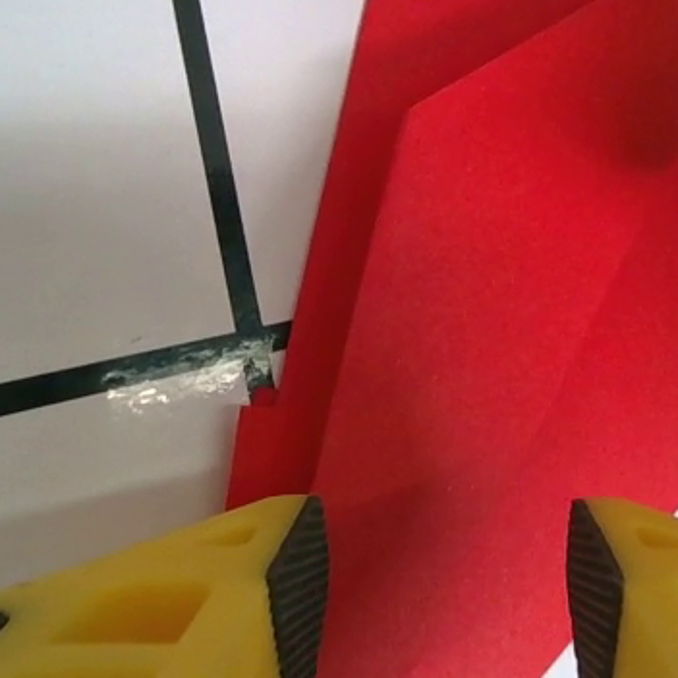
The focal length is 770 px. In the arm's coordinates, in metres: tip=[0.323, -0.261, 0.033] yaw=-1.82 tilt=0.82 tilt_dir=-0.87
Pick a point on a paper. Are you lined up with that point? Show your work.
Paper: pixel (514, 344)
Where the gripper would land, going straight down: (371, 509)
Error right in the picture ≈ 0.025 m
Error up in the picture ≈ 0.025 m
Picture right, in the arm's axes = (cos(yaw), sin(yaw)) = (cos(-1.82), sin(-1.82)) = (-0.247, -0.969)
Picture up, in the arm's axes = (-sin(yaw), cos(yaw)) = (0.969, -0.247)
Move = error right × picture right + error up × picture up = 0.025 × (-0.247, -0.969) + 0.025 × (0.969, -0.247) = (0.018, -0.030) m
New position = tip + move = (0.323, -0.261) + (0.018, -0.030) = (0.341, -0.291) m
Distance to move = √(0.018² + (-0.030)²) = 0.035 m
Lined up (within 0.02 m)? 0.035 ≥ 0.02, so no
